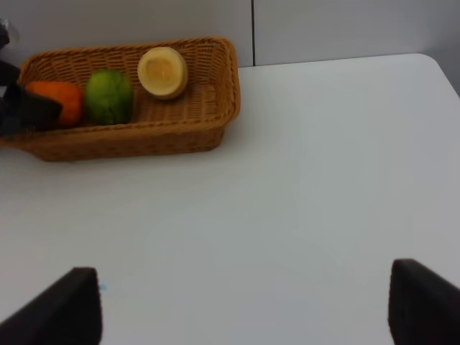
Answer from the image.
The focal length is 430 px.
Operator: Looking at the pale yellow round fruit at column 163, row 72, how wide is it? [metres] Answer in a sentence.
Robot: The estimated width of the pale yellow round fruit at column 163, row 72 is 0.064 m.
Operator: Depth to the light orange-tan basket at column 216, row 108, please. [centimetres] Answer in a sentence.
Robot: From where the picture was taken, the light orange-tan basket at column 216, row 108 is about 58.9 cm away.
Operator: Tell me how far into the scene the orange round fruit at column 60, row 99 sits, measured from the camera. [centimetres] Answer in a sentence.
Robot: The camera sees the orange round fruit at column 60, row 99 at a depth of 52.1 cm.
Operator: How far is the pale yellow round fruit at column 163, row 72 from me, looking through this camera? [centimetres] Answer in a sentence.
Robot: The pale yellow round fruit at column 163, row 72 appears at a camera distance of 57.0 cm.
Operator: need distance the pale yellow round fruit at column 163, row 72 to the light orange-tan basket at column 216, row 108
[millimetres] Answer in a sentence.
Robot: The segment joining the pale yellow round fruit at column 163, row 72 and the light orange-tan basket at column 216, row 108 has a length of 84 mm.
